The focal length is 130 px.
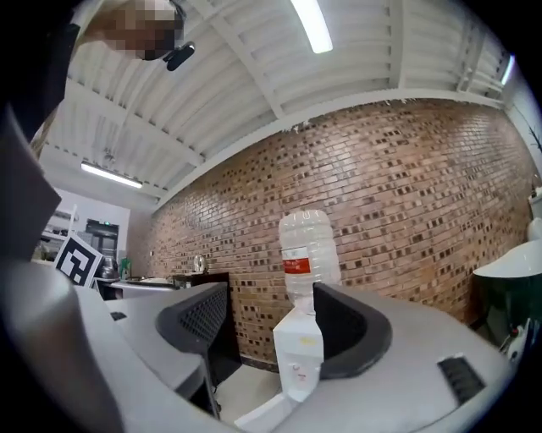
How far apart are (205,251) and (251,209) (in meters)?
0.789

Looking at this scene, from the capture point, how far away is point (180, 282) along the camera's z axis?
34.71 inches

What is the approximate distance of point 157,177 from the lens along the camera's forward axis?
6.887 ft

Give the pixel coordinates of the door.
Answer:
(262, 414)

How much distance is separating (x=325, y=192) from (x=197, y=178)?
1.871m

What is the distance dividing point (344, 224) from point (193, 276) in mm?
1200

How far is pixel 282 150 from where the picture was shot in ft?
4.039

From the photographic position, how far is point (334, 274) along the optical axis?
0.446 meters

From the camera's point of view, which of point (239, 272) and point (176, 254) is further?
point (176, 254)

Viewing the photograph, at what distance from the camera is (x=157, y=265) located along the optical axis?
6.533 ft

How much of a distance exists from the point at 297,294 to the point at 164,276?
2534 millimetres

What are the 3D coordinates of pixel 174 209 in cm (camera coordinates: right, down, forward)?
(-176.9, -16.5, 197.7)

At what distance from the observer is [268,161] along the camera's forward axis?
127.5 cm

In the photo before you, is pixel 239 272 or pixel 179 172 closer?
pixel 239 272

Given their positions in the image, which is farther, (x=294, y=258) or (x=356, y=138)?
(x=356, y=138)

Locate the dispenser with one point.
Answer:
(301, 354)

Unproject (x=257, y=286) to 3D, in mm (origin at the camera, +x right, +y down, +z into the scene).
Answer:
(-140, 595, 1040)

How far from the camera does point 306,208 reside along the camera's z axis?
1.005m

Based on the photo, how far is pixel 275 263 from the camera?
40.11 inches
